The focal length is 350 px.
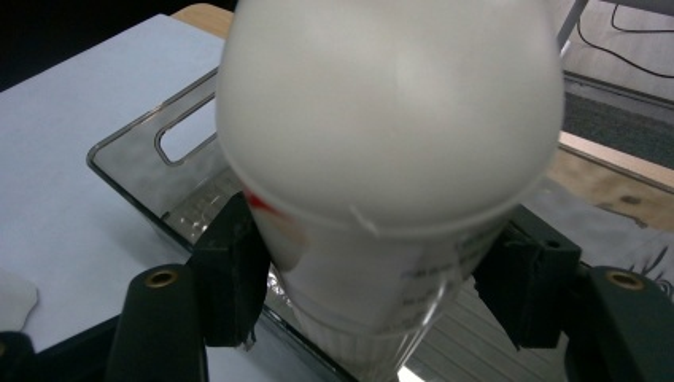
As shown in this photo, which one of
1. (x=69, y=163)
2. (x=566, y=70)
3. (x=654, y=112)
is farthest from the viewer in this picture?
(x=566, y=70)

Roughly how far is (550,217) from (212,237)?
20.5 cm

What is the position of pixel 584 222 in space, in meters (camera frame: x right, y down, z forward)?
(0.141, 0.018, 0.195)

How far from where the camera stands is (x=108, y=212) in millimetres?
250

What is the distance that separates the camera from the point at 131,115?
1.032ft

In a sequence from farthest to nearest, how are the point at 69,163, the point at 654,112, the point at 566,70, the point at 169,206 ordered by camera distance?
the point at 566,70, the point at 654,112, the point at 69,163, the point at 169,206

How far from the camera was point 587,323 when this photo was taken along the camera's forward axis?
0.063 meters

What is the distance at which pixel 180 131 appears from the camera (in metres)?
0.300

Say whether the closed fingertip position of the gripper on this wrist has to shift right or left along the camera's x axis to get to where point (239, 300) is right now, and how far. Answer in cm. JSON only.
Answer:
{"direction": "left", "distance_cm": 2.9}

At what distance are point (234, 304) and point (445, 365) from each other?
153 millimetres

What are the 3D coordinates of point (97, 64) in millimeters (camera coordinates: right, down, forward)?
(-254, -134, 364)

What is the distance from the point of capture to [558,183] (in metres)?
0.190

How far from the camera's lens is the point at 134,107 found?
322mm

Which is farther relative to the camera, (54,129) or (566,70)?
(566,70)

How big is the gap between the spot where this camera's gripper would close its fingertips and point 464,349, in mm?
126

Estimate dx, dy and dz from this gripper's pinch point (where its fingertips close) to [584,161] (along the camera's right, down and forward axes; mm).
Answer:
(117, -21, 62)

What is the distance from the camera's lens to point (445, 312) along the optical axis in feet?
0.656

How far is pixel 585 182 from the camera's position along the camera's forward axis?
0.592 feet

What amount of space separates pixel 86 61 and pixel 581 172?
18.05 inches

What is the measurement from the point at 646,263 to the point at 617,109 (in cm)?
139.9

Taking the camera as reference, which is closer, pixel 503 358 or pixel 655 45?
pixel 503 358

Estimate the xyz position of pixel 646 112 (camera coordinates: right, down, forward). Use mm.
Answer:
(1097, -277, 1214)

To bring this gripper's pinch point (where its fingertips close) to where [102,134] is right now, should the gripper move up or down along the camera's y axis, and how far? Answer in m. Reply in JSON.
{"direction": "up", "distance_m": 0.055}

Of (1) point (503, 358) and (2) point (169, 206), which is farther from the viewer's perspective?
(2) point (169, 206)

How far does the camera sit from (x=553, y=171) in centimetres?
18.6

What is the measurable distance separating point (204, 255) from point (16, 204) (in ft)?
0.930

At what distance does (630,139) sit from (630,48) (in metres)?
0.581
